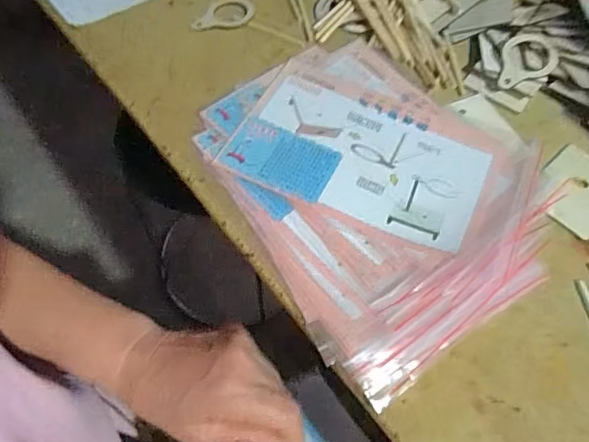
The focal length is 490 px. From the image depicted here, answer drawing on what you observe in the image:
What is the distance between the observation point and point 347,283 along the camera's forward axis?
13.86 inches

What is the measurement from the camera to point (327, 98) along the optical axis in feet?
1.482

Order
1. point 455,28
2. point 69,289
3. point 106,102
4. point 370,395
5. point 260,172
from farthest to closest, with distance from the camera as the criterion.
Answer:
point 106,102 > point 455,28 > point 260,172 > point 69,289 > point 370,395

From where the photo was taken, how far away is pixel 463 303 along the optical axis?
333 millimetres

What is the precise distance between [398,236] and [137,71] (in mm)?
288

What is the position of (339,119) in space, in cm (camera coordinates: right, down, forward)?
(4.0, -9.0, 43.5)

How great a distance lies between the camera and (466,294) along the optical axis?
1.101 ft

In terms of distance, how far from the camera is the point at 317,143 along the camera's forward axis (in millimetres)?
421

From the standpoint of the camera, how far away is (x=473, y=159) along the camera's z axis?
0.416 meters

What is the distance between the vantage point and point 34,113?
1.611 metres

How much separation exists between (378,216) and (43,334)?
0.250 m

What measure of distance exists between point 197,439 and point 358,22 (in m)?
0.408

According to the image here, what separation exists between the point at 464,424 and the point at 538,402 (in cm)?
5.5

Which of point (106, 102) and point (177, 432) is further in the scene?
point (106, 102)

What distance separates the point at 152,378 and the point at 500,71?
15.81 inches

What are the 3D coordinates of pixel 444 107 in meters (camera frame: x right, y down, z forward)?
(0.138, -0.104, 0.448)

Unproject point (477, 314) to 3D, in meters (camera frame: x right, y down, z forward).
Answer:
(0.126, 0.064, 0.334)

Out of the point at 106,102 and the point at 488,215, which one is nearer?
the point at 488,215

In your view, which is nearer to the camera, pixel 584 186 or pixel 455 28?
pixel 584 186

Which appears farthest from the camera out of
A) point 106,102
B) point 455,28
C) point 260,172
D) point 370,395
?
point 106,102

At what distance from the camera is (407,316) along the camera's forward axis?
329 millimetres

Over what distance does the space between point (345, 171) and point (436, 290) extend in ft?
0.412

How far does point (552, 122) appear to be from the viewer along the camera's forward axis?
1.456 feet
